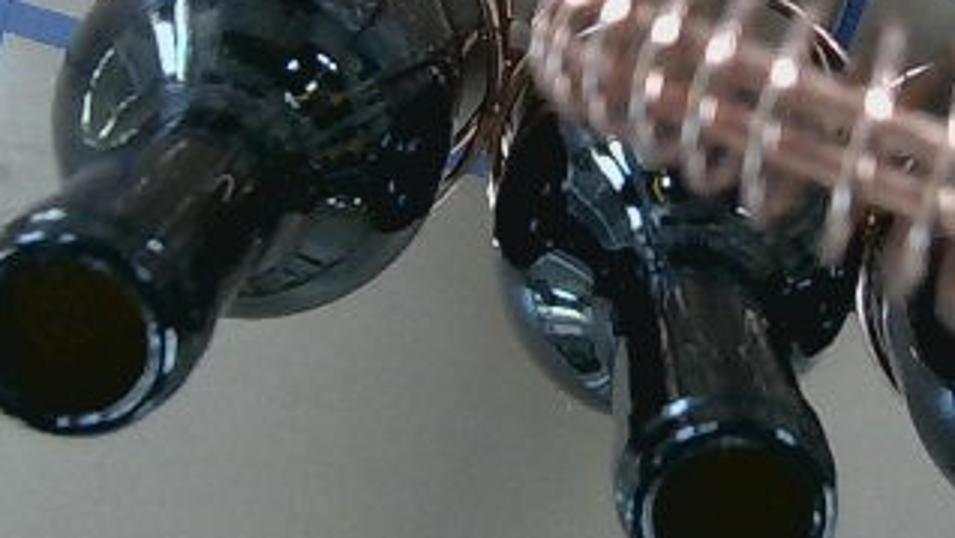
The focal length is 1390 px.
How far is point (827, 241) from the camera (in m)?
0.250
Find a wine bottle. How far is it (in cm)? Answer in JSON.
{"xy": [256, 85], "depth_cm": 22.4}
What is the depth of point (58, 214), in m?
0.158
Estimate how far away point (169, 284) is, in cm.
16.0
